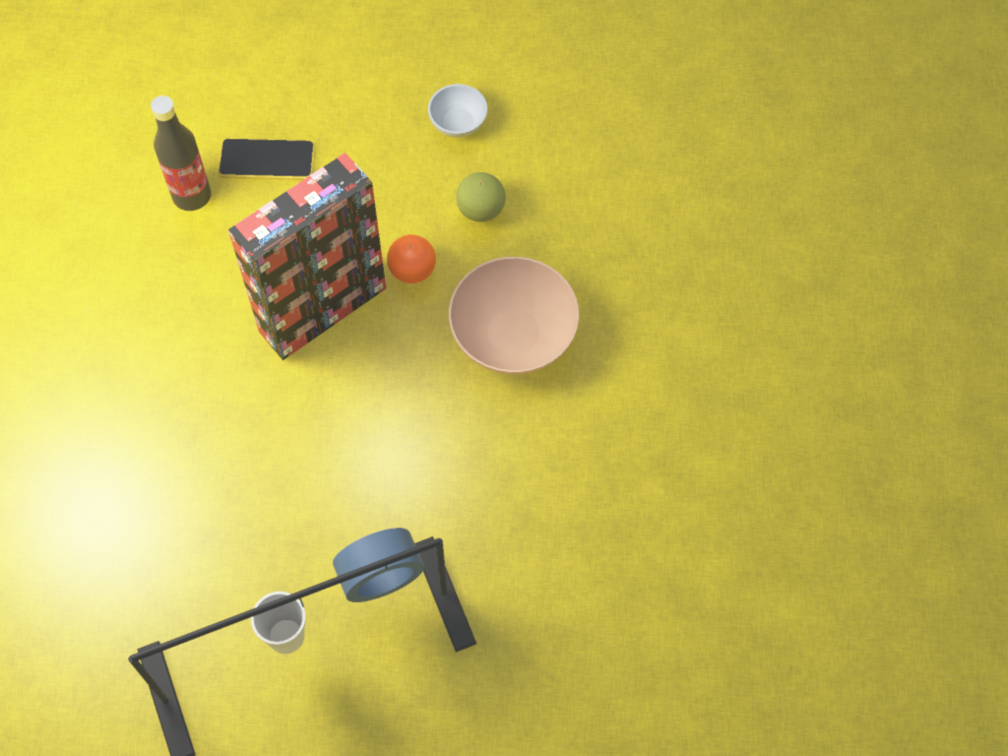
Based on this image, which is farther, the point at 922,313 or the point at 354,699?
the point at 922,313

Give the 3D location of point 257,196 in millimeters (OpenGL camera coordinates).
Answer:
(-373, 275, -2353)

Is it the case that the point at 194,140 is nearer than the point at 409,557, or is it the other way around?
the point at 409,557

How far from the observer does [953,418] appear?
220.3 cm

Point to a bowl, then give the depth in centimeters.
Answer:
(513,315), 226.4 centimeters

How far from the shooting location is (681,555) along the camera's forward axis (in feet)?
6.934

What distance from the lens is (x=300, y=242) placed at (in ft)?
6.612

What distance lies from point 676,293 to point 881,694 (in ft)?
2.101

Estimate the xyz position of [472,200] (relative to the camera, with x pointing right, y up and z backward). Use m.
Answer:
(-0.047, 0.261, -2.281)

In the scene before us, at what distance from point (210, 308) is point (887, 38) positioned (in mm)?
1151

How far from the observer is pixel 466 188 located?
7.504ft

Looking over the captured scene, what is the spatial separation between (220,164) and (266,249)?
44.0cm

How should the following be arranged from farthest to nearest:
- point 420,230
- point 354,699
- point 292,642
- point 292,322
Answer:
point 420,230, point 292,322, point 354,699, point 292,642

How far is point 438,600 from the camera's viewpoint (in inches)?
81.57

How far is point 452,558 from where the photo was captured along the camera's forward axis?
2.110 m

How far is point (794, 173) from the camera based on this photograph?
7.794 ft

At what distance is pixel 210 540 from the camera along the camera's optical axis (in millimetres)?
2118

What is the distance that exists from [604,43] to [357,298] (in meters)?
0.605
